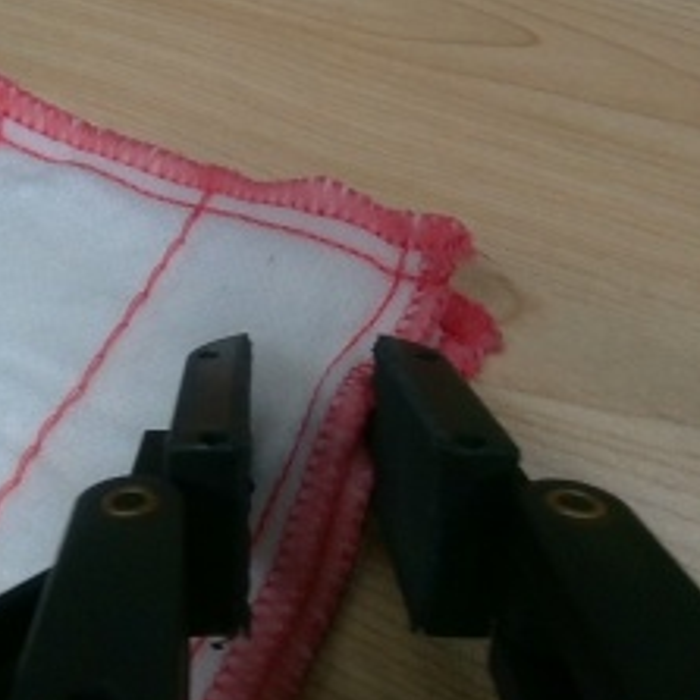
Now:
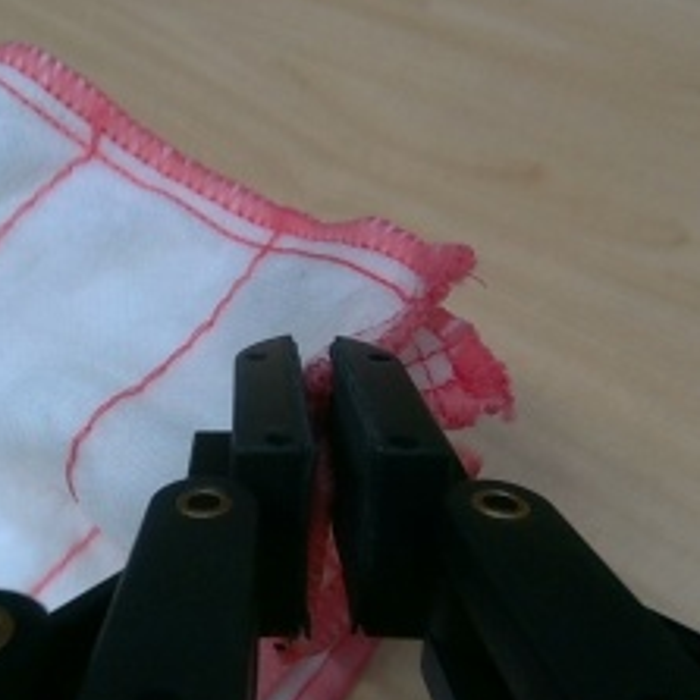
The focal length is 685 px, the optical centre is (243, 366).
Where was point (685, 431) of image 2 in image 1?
hidden
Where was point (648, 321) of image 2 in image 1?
hidden
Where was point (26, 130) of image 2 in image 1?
moved
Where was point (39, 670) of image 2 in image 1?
on the gripper
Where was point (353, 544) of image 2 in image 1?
on the gripper
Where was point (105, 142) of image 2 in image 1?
moved
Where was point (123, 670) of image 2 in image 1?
on the gripper
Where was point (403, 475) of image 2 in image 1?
on the gripper
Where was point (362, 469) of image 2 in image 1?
on the gripper
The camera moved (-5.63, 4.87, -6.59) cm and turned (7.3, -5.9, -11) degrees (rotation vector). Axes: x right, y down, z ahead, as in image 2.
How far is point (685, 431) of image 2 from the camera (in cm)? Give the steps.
In image 1: hidden, so can't triangulate
Estimated depth ~ 15.2 cm
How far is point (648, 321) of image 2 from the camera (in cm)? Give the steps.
In image 1: hidden, so can't triangulate
Estimated depth ~ 16.8 cm
